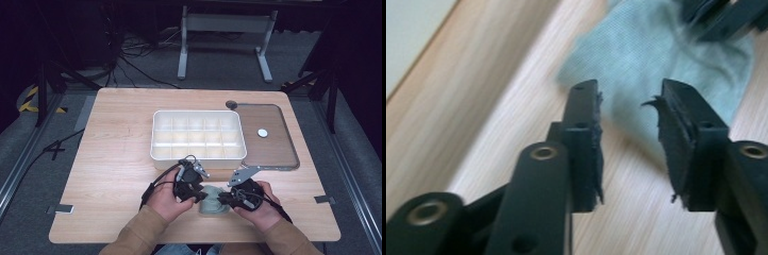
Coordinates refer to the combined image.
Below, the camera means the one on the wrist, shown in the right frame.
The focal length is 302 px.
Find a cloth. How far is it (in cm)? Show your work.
Position in the image: (640, 54)
Opposite edges: (606, 14), (733, 118)
Size in the image = √((733 − 606)² + (118 − 14)²) = 164 px
Actual size ≈ 7.4 cm
Distance from the camera = focal length × actual size ÷ size in the image = 302 × 7.4 ÷ 164 = 13.6 cm
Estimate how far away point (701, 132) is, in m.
0.070
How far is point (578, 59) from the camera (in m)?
0.132
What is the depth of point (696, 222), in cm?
14.3
